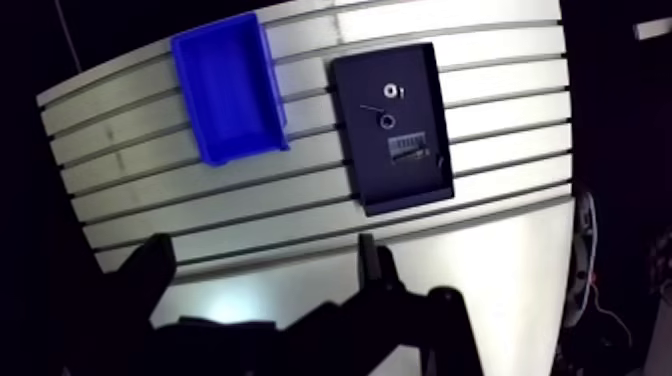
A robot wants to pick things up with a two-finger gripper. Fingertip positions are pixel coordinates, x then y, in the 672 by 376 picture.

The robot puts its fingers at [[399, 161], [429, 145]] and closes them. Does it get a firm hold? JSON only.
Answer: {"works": false, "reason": "finger_hits_object"}

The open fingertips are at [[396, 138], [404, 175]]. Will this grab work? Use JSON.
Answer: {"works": true}

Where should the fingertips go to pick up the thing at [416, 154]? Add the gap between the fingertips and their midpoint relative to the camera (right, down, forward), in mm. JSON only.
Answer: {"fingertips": [[403, 135], [417, 174]], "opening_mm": 58, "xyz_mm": [106, -58, 505]}

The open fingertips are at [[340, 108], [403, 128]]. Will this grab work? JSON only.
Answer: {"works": true}

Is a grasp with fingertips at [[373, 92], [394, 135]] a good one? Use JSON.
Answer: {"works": true}

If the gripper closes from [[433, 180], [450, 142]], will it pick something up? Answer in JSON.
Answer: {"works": false, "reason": "finger_hits_object"}

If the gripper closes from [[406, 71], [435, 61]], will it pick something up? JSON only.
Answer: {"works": false, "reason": "off_balance"}

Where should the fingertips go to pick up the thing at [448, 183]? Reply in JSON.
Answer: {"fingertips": [[425, 138], [455, 133]]}

